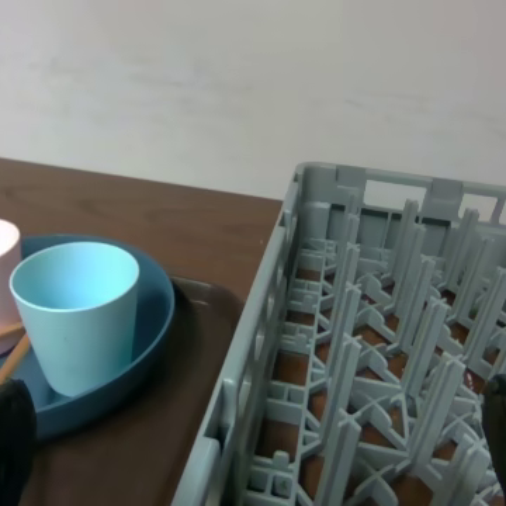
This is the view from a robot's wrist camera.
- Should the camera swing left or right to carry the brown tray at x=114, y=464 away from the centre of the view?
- right
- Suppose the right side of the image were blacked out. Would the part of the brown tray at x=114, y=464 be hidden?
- no
